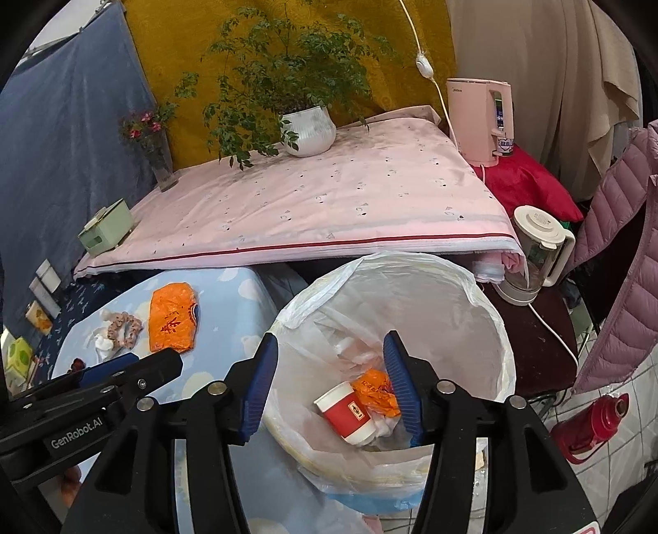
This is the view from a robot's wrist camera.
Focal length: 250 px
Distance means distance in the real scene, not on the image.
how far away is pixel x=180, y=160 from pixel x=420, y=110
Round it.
109cm
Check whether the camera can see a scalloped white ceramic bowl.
no
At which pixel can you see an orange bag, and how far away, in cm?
x=172, y=323, 30cm
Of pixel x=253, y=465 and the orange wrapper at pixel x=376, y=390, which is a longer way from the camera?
the orange wrapper at pixel x=376, y=390
